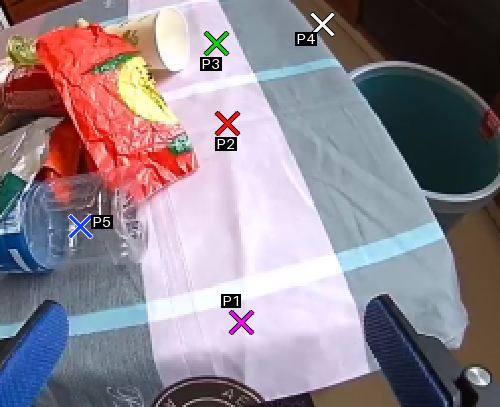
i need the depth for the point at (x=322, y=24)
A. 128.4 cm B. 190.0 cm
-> A. 128.4 cm
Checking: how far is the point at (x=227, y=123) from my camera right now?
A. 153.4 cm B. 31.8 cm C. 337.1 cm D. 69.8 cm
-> B. 31.8 cm
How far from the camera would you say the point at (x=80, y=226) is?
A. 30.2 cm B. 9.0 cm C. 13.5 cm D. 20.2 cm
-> D. 20.2 cm
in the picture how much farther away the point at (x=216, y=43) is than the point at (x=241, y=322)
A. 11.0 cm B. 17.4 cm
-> B. 17.4 cm
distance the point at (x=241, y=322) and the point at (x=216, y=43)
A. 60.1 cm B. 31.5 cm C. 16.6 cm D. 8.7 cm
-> B. 31.5 cm
